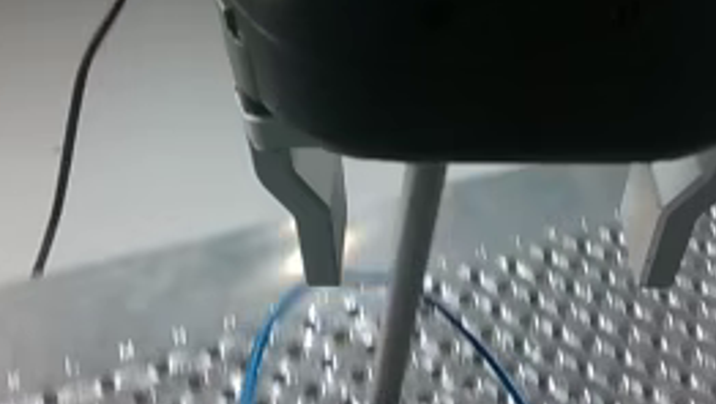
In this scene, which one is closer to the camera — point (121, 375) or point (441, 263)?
point (121, 375)

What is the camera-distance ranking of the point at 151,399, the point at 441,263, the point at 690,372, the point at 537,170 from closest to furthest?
1. the point at 151,399
2. the point at 690,372
3. the point at 441,263
4. the point at 537,170

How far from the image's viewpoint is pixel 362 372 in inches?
13.16

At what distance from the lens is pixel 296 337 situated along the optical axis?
13.55 inches

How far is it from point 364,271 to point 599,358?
11.0 centimetres

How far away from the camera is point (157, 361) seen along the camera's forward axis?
332 mm

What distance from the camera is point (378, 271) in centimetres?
37.3

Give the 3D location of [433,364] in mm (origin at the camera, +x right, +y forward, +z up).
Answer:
(31, 339, -67)

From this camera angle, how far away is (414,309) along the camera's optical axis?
0.881 feet

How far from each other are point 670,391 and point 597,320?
0.044m

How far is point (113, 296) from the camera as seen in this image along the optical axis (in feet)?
1.158

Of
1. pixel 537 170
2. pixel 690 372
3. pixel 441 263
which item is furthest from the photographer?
pixel 537 170

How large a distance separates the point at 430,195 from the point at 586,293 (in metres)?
0.169

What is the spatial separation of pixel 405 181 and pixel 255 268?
0.149 meters

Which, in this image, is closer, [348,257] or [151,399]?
[151,399]

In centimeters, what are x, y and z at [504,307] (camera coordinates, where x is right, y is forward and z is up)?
(6.5, 36.4, -4.7)

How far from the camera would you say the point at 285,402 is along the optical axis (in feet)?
1.057

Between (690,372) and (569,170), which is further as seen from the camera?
(569,170)

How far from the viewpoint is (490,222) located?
401 millimetres

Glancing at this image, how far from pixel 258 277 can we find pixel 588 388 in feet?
0.488

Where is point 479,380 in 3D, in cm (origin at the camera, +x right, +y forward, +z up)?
(5.0, 33.5, -7.3)

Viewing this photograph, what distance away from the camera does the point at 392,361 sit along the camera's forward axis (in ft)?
0.938

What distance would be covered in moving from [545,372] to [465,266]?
64mm
